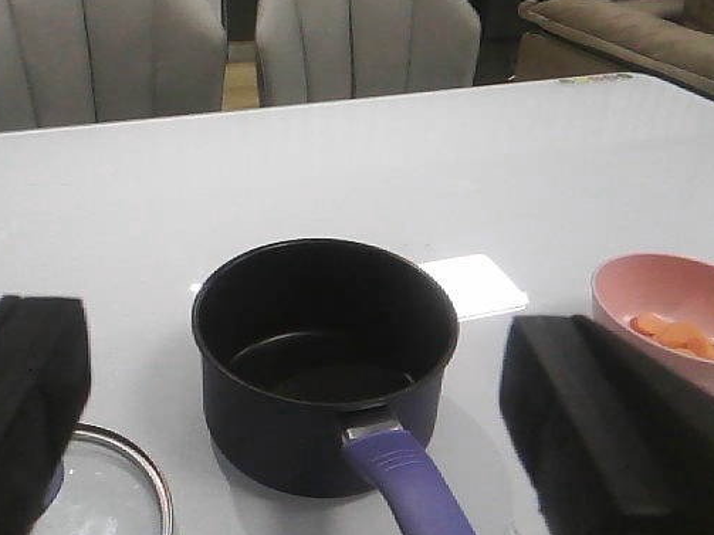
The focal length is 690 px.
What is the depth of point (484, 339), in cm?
55.0
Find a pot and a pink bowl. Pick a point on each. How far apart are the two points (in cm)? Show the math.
Pot: pixel (325, 335), depth ≈ 54.1 cm
Pink bowl: pixel (683, 288), depth ≈ 55.9 cm
Offset across the image ≈ 28.7 cm
Depth offset = 55.9 - 54.1 = 1.8 cm
Distance = √(offset across the image² + depth offset²) = √(28.7² + 1.8²) = 28.8 cm
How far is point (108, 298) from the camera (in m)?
0.58
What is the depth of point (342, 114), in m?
0.96
